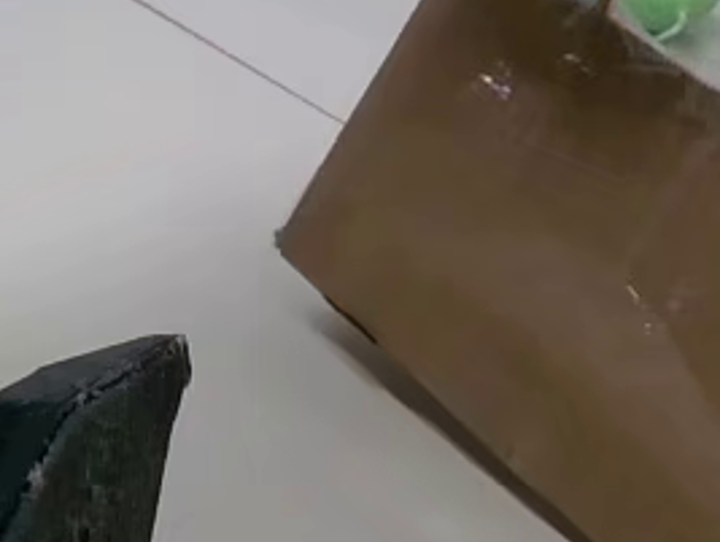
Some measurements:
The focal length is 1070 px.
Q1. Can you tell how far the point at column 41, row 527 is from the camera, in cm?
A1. ~7.1 cm

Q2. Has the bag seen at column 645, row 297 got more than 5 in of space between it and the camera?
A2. yep

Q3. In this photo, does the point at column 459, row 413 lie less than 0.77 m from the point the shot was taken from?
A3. yep

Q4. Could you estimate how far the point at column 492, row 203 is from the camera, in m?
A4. ~0.312 m

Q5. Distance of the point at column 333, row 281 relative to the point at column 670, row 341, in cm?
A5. ~11.6 cm

